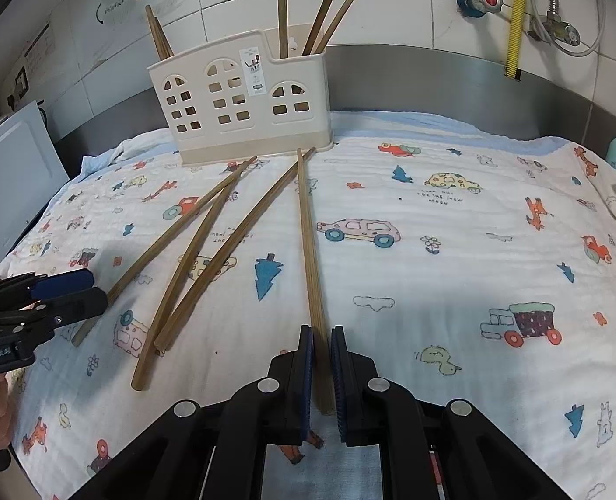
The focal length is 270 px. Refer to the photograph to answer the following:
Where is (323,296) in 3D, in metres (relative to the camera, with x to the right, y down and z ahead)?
(0.009, 0.026, 0.145)

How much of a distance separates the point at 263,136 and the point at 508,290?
0.864 feet

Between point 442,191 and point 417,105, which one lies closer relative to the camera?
point 442,191

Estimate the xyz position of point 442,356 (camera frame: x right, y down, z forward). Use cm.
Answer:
(6.4, 5.1, 11.0)

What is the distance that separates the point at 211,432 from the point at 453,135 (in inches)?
14.66

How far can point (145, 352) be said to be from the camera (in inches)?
4.94

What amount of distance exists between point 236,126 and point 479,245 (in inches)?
10.03

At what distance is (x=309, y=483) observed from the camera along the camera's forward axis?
0.259ft

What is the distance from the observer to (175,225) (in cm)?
21.0

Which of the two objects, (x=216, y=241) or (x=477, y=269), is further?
(x=216, y=241)

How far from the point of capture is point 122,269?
188 mm

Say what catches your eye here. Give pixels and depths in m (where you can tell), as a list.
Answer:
- holder (243,100): 0.239 m
- yellow hose (513,22)
- white board (8,174)

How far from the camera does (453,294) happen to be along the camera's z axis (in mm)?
134

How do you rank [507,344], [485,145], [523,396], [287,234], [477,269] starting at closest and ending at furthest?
[523,396] → [507,344] → [477,269] → [287,234] → [485,145]

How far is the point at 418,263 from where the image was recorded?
153 millimetres

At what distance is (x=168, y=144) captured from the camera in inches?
14.97

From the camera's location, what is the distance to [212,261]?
169mm

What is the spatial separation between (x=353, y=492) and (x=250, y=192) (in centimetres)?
22.6
